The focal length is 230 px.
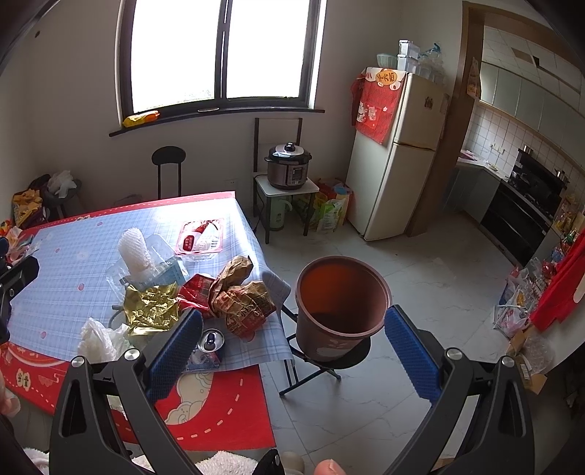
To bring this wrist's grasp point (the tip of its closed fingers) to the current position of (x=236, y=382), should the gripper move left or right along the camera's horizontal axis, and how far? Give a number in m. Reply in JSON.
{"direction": "left", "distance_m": 0.099}

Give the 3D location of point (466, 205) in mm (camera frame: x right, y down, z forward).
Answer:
(2436, -527, 2402)

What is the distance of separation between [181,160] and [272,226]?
0.862 m

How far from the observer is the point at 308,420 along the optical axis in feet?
2.658

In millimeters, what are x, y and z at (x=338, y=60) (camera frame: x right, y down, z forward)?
(353, -1381, 1258)

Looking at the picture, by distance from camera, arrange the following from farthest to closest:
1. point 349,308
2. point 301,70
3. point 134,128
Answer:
point 301,70 → point 134,128 → point 349,308

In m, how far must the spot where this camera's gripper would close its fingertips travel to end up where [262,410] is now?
0.308

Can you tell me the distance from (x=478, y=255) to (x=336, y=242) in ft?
5.636

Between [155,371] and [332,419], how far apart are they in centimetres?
111.9

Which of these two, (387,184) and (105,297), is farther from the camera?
(387,184)

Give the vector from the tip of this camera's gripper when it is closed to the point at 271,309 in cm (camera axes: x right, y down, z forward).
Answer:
(-3.9, 9.1, 29.0)

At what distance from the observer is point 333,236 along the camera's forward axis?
1829 millimetres

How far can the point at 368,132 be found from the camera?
143.4 cm

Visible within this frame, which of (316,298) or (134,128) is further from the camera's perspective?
(134,128)

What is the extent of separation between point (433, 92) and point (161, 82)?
6.037ft

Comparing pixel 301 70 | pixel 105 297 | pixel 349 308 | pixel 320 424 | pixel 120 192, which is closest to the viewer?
pixel 105 297

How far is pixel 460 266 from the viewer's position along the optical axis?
5.564ft

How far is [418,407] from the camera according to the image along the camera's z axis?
821 mm

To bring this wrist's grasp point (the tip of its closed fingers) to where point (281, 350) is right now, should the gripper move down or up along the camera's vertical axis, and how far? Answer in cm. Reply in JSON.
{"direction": "down", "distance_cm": 15.9}

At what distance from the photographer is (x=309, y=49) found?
1.258m

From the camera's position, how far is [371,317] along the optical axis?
1.969 ft

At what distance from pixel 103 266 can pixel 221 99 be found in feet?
4.488

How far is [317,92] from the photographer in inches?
56.04

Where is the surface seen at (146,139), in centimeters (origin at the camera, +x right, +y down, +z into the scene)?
(-96.8, -69.5, 116.2)

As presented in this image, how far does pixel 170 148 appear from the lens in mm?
1141

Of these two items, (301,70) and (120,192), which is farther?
(301,70)

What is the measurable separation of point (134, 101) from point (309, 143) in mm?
1407
